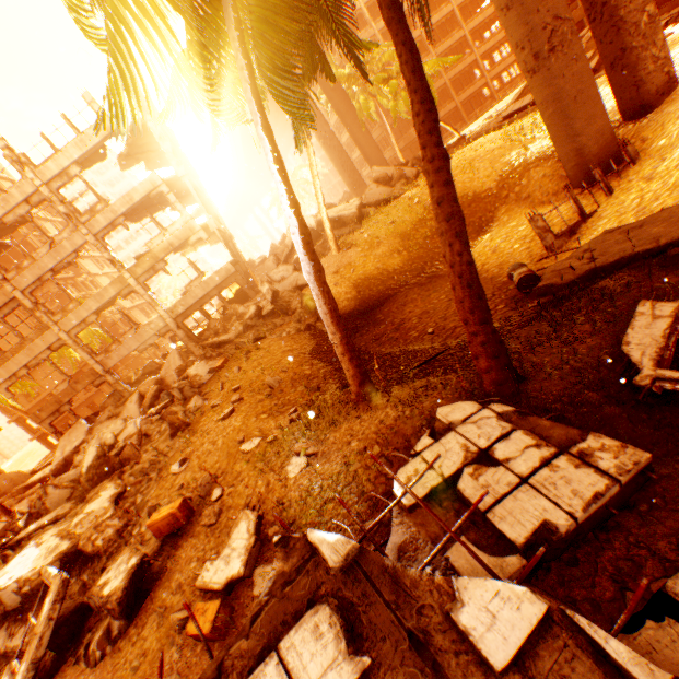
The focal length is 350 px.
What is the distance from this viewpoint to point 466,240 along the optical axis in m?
5.01

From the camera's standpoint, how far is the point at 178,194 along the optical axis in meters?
22.6

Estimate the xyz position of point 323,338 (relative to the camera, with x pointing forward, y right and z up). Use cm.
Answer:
(1316, -62, 3)

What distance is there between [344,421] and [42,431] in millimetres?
51325

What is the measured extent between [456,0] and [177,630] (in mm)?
60985

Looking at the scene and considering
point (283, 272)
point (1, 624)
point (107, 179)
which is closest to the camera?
point (1, 624)

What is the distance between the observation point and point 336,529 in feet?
15.2

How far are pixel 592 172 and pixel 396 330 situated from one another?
8.18 m

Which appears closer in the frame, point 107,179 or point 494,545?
point 494,545

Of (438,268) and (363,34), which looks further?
(363,34)

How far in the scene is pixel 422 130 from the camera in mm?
5253

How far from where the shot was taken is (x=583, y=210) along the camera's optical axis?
11.2 m

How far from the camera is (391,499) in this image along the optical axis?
458cm

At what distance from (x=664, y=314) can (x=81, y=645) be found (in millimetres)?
10497

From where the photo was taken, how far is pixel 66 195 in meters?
72.0

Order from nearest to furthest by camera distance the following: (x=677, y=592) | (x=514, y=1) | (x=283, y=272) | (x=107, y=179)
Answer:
1. (x=677, y=592)
2. (x=514, y=1)
3. (x=283, y=272)
4. (x=107, y=179)

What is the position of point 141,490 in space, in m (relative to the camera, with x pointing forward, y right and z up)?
(9.24, -5.26, -4.01)

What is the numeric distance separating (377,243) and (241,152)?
43.4 m

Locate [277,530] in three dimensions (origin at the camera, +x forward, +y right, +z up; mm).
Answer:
(4936, -883, -2714)

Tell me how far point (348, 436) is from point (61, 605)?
5783 millimetres

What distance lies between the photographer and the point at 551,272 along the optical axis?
7.81 meters

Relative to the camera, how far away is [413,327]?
458 inches
